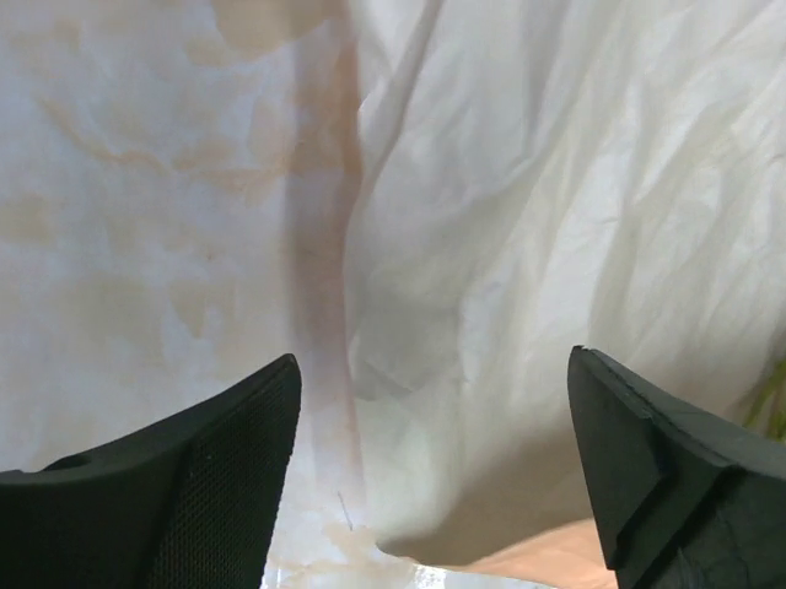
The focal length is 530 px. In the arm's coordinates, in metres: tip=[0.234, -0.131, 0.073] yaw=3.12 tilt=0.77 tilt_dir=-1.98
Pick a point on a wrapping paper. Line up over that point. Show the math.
Wrapping paper: pixel (415, 190)
Spot straight below the gripper: (388, 321)
Gap right in the picture ≈ 0.010 m
Gap up in the picture ≈ 0.049 m
Picture right, in the arm's axes = (cos(yaw), sin(yaw)) = (cos(3.12), sin(3.12)) = (-1.000, 0.022)
Picture up, in the arm's axes = (-sin(yaw), cos(yaw)) = (-0.022, -1.000)
Move = gap right * picture right + gap up * picture up = 0.010 * (-1.000, 0.022) + 0.049 * (-0.022, -1.000) = (-0.011, -0.049) m
Goal = tip + move = (0.234, -0.131) + (-0.011, -0.049) = (0.223, -0.180) m
Length of the move = sqrt((-0.011)^2 + (-0.049)^2) = 0.050 m
Lined up to begin with (within 0.02 m)? 0.050 >= 0.02, so no
